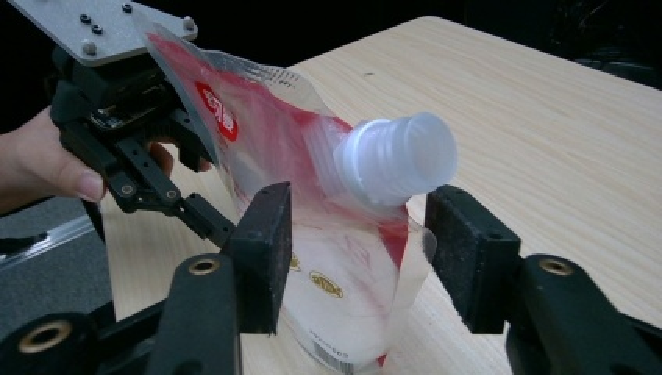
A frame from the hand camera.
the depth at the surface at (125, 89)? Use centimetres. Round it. Maybe 19 centimetres.
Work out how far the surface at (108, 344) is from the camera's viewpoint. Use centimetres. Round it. It's roughly 6 centimetres from the lens.
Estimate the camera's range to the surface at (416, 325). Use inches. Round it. It's roughly 9 inches from the lens.
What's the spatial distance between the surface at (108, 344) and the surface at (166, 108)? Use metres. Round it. They're about 0.19 metres apart.
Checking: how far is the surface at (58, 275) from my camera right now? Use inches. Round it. The depth is 42 inches.
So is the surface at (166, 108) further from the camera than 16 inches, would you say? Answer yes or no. No.
